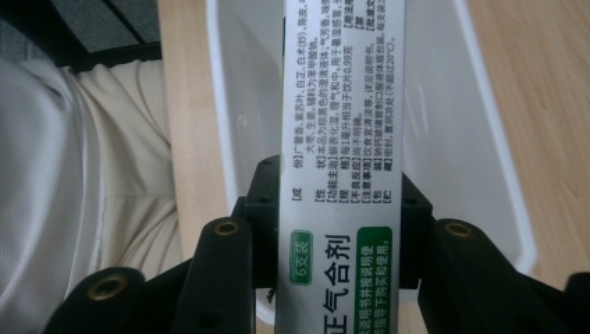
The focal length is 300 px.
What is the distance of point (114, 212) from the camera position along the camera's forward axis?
0.332 meters

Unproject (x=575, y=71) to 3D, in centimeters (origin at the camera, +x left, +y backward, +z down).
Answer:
(-31.5, -33.7, -10.6)

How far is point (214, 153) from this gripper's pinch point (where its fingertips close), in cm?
23.4

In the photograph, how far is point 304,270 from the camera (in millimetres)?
73

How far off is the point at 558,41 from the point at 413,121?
0.197 m

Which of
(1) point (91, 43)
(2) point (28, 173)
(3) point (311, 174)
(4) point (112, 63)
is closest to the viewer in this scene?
(3) point (311, 174)

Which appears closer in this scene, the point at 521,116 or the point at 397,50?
the point at 397,50

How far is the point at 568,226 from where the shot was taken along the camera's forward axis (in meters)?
0.308

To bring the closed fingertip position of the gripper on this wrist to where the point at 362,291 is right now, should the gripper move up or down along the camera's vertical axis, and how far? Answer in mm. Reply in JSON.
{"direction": "down", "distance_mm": 23}

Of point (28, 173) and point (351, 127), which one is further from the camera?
point (28, 173)

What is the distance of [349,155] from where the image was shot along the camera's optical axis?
0.074 meters

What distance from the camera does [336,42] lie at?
2.90 inches

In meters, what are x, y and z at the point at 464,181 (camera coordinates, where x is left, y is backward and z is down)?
(-0.179, -0.317, 0.016)

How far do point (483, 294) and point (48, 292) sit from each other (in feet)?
1.261

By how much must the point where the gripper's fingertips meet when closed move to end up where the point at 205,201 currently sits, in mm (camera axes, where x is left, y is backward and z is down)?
(102, -205, 30)

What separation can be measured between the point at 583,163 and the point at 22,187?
0.571 m

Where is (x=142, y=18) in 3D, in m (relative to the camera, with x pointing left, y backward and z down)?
(0.533, -1.055, -0.519)

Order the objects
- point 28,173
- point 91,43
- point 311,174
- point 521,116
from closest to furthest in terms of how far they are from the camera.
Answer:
point 311,174, point 28,173, point 521,116, point 91,43

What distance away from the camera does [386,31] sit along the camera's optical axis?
74 millimetres

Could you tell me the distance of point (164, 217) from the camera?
37.0 centimetres

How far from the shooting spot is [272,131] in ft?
1.074

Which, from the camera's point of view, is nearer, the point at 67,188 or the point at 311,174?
the point at 311,174

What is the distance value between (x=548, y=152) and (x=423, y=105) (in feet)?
0.462

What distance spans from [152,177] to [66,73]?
18.0cm

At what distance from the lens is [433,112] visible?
33.1 centimetres

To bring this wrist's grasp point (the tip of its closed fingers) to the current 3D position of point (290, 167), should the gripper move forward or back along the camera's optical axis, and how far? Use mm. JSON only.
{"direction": "back", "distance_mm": 39}
